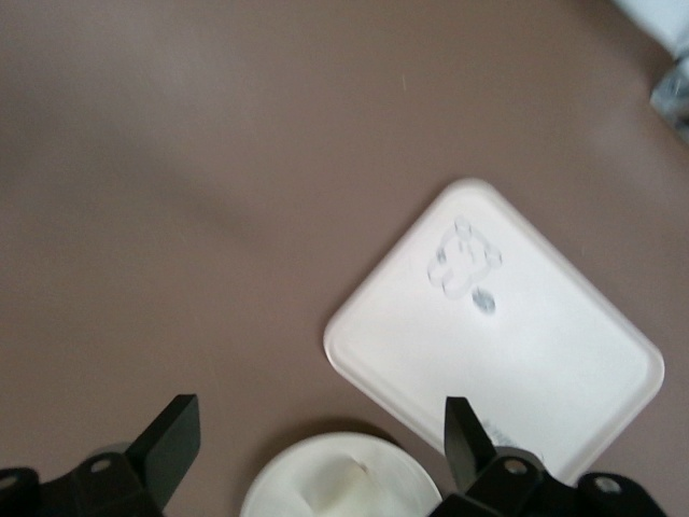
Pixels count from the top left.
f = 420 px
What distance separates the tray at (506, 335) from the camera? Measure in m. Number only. 0.403
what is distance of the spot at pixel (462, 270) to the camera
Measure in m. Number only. 0.392
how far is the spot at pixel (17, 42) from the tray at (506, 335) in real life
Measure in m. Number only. 0.495
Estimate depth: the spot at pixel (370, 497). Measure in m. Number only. 0.414
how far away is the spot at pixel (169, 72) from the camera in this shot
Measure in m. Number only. 0.352
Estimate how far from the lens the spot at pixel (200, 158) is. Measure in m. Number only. 0.364
